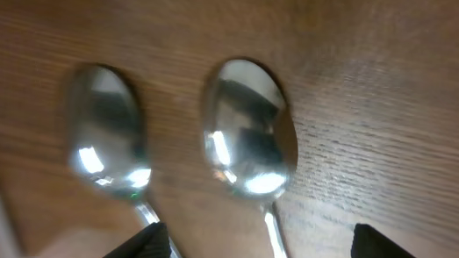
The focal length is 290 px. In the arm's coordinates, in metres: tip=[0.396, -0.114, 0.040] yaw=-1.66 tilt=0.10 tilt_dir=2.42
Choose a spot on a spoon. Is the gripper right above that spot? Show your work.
Spoon: pixel (248, 129)
Going straight down, the gripper lands at: (263, 157)
Gap right in the picture ≈ -0.006 m
Gap up in the picture ≈ 0.014 m
Picture right, in the arm's axes = (cos(yaw), sin(yaw)) = (cos(-1.66), sin(-1.66)) = (-0.089, -0.996)
Picture up, in the arm's axes = (-sin(yaw), cos(yaw)) = (0.996, -0.089)
Move = gap right × picture right + gap up × picture up = -0.006 × (-0.089, -0.996) + 0.014 × (0.996, -0.089) = (0.014, 0.005) m
Target = tip + move = (0.396, -0.114) + (0.014, 0.005) = (0.410, -0.109) m
Length of the move = √(0.014² + 0.005²) = 0.015 m
Lined up (within 0.02 m)? 0.015 < 0.02, so yes
